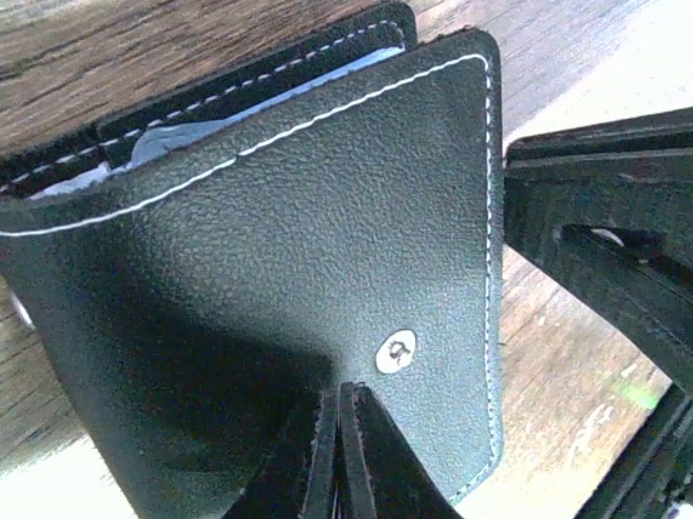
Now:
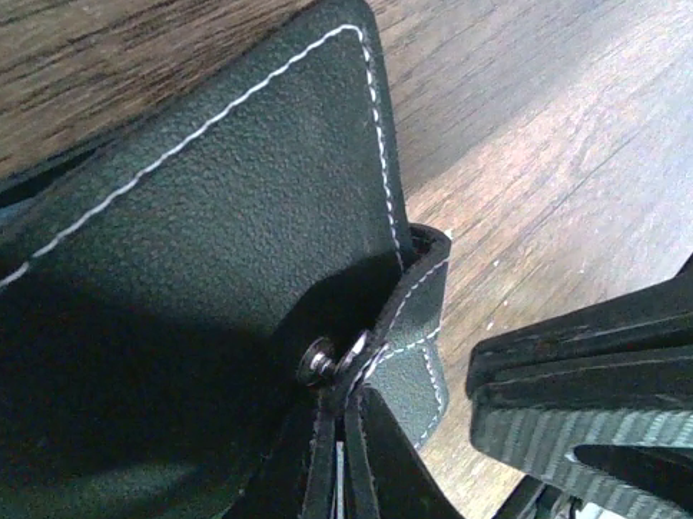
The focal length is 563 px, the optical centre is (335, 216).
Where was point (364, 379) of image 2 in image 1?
moved
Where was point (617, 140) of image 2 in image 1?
hidden
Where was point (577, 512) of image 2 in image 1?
out of view
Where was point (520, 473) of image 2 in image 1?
[583, 496]
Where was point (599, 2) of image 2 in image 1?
out of view
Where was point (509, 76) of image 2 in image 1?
[545, 63]
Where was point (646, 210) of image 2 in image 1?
out of view
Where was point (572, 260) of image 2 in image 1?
hidden
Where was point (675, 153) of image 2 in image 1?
out of view
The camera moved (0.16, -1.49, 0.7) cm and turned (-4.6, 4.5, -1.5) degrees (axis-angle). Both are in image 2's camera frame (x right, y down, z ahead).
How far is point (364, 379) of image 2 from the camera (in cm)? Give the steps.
In image 1: it moved, so can't triangulate
Depth ≈ 8.9 cm
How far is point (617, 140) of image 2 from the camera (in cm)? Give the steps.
In image 1: hidden, so can't triangulate
Depth ≈ 20.0 cm
